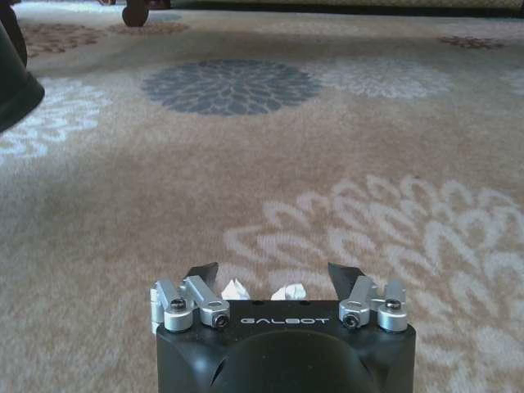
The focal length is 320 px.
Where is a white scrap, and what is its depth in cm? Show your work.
Pixel: (287, 291)
Edges: (276, 291), (305, 291)
Span in the image = 305 − 276 = 29 px
True span ≈ 2.2 cm
Depth = focal length × true span / span in the image = 320 × 2.2 / 29 = 24.3 cm
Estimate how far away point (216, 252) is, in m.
0.291
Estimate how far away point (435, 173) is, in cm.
40.4
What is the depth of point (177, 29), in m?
1.200
